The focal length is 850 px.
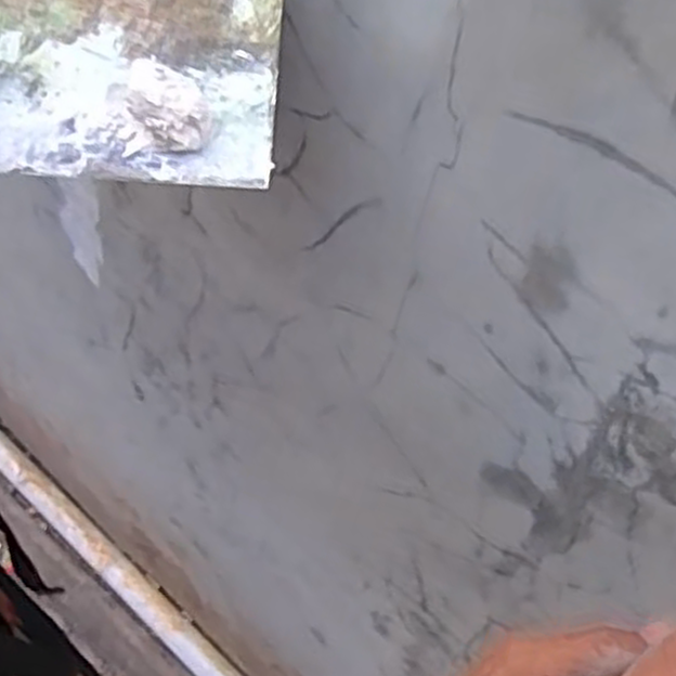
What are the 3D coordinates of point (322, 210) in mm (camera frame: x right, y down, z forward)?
(-7, -60, 402)

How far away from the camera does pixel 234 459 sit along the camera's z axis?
2.323ft

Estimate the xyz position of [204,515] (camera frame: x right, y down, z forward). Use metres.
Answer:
(-0.138, 0.182, 0.872)

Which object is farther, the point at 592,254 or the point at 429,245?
the point at 429,245

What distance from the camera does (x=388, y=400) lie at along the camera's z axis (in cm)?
46.5

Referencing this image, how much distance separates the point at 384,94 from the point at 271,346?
234 millimetres

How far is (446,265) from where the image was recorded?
0.362 metres

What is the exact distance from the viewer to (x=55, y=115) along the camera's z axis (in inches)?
12.51

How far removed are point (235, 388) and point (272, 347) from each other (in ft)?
0.318

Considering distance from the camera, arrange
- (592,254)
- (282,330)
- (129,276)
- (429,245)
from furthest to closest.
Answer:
(129,276), (282,330), (429,245), (592,254)

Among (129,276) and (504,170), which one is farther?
(129,276)

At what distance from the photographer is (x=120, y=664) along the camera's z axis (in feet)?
4.119

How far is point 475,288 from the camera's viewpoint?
0.358m

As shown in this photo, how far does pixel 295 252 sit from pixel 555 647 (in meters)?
0.227

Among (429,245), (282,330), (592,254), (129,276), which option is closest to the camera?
(592,254)

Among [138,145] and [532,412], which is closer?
[138,145]

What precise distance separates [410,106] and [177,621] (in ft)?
3.650

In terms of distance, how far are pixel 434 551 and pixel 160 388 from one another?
303mm

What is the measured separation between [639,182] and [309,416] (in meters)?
0.316

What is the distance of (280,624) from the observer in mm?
911

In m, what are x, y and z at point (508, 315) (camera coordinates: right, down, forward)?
(0.071, -0.009, 0.355)

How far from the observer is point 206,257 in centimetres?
51.9

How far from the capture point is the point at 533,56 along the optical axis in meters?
0.272
